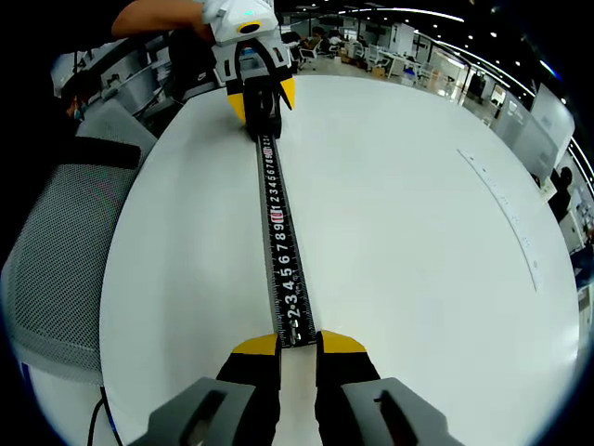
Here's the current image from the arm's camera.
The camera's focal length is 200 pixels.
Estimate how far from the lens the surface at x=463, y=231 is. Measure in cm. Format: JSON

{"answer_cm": 16.2}

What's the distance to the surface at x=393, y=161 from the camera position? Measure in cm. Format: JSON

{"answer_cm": 21.3}

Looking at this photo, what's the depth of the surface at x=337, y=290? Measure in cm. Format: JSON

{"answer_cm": 14.1}

